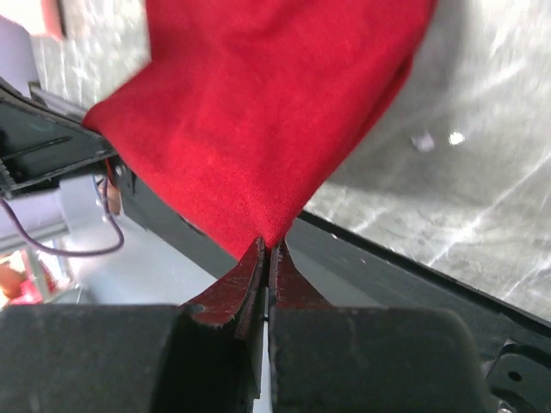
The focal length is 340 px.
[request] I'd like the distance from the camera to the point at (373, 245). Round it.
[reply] roughly 22 cm
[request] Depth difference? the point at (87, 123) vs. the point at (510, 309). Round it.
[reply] roughly 10 cm
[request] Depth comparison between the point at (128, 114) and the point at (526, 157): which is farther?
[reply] the point at (128, 114)
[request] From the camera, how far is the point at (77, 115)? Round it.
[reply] roughly 48 cm
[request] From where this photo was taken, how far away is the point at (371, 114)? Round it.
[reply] roughly 18 cm
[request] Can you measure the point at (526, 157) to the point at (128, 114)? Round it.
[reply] roughly 26 cm
